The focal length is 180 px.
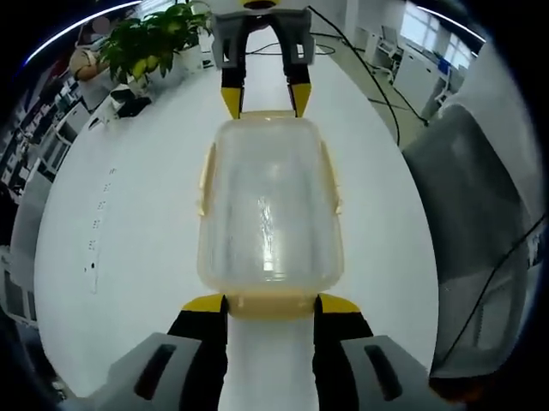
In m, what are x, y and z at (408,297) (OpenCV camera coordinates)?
(0.189, 0.117, 0.173)

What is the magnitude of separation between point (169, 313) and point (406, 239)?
1.115 feet

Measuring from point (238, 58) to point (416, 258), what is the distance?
0.33 meters

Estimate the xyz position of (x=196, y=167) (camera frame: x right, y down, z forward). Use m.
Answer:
(-0.119, -0.072, 0.265)

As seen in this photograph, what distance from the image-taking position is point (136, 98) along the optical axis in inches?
15.47

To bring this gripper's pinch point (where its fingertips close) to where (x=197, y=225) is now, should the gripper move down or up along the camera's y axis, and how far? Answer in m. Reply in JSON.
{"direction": "up", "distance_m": 0.033}

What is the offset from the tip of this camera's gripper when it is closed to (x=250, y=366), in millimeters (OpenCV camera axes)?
(-22, 131, 30)

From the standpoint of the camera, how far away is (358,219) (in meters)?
0.22

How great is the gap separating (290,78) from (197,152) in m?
0.20

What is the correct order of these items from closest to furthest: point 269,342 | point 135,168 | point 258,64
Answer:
point 269,342 < point 135,168 < point 258,64

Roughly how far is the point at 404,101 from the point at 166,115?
111.36 inches

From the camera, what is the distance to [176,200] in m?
0.24

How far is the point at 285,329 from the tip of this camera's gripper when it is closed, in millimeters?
97

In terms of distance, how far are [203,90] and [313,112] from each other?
295 mm

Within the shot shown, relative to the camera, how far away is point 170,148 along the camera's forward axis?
289 mm

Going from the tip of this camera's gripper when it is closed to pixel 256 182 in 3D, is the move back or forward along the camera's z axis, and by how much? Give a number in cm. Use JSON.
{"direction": "forward", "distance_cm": 8.2}

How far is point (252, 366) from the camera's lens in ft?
0.51

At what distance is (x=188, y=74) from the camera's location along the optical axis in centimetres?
41.0

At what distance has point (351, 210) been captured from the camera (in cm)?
22.7

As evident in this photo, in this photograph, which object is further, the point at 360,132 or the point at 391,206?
the point at 360,132

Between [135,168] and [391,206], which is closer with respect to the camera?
[391,206]

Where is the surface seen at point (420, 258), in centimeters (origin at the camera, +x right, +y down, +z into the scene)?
(22.2, 6.8, 19.3)

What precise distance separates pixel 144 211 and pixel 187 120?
211mm

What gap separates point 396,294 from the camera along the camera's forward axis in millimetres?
177

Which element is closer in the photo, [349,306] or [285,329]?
[349,306]

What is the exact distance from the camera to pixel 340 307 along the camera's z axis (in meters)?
0.09

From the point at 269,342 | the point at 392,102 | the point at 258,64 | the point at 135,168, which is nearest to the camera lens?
the point at 269,342
